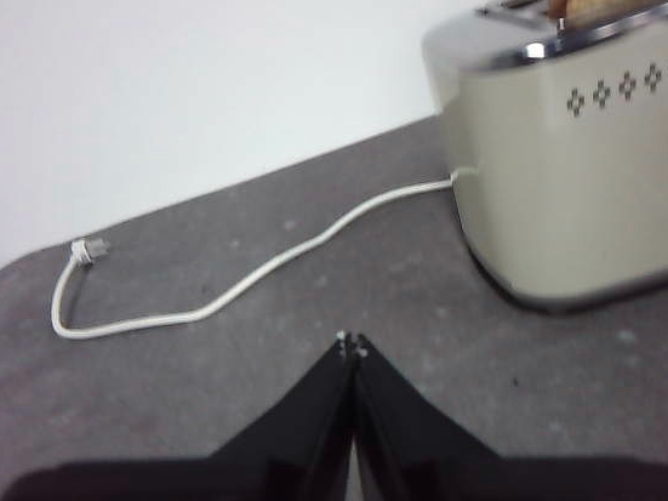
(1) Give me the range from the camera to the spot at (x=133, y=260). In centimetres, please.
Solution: 66.2 cm.
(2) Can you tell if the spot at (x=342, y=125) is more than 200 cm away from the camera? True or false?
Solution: False.
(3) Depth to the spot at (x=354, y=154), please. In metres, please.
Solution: 0.736 m.
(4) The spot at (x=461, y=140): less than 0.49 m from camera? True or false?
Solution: True.
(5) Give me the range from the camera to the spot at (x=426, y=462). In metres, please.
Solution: 0.062 m.
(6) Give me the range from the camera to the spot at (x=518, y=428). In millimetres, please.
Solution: 296 mm.
